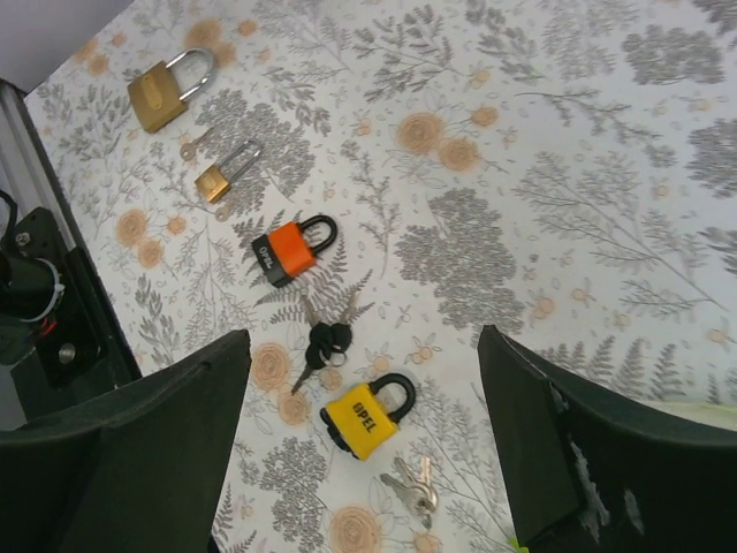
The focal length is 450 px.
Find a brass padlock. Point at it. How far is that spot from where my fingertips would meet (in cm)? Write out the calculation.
Where the fingertips would meet: at (364, 339), depth ≈ 14.9 cm
Brass padlock: at (213, 183), depth ≈ 42.6 cm
Forward = object depth - fingertip depth = 42.6 - 14.9 = 27.7 cm
Right of the fingertips ≈ -14.5 cm
Down from the fingertips ≈ -11.1 cm
Straight-line distance = √(forward² + right² + down²) = √(27.7² + (-14.5)² + (-11.1)²) = 33.2 cm
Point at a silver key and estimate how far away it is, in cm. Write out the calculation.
Location: (416, 492)
Edges: (395, 458), (437, 505)
Apparent size = √((437 - 395)² + (505 - 458)²) = 63 px
Actual size ≈ 4.4 cm
Distance = focal length × actual size / apparent size = 450 × 4.4 / 63 = 31.4 cm
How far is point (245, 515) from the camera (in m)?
0.364
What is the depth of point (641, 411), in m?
0.083
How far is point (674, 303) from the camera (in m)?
0.309
